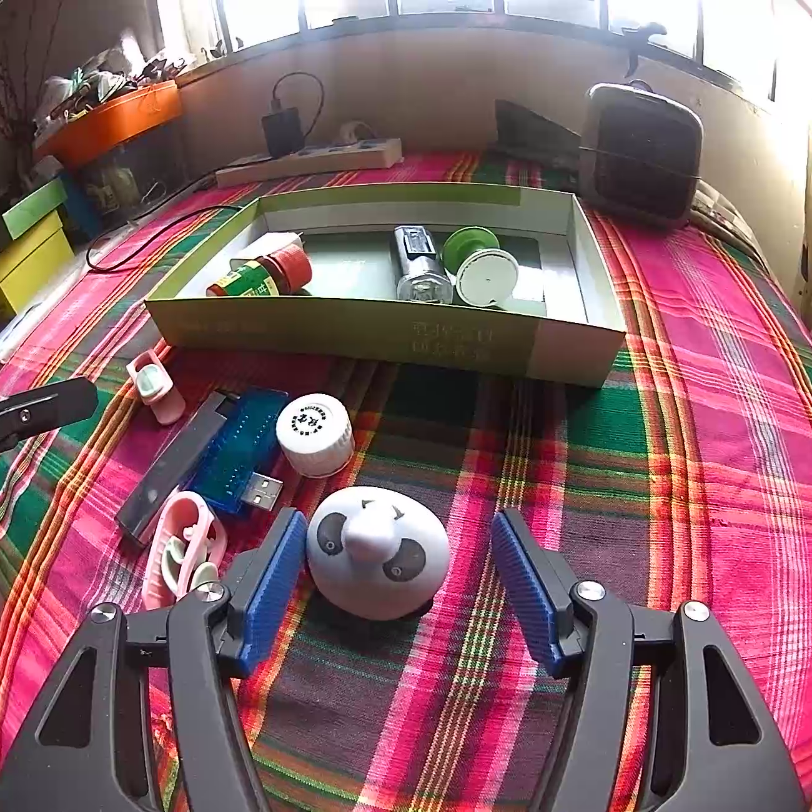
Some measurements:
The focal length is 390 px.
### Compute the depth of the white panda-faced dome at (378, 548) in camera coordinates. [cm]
9.3cm.

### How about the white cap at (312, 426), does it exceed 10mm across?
Yes.

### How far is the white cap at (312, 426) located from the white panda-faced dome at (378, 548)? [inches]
2.2in.

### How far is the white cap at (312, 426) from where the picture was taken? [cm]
13.4cm.

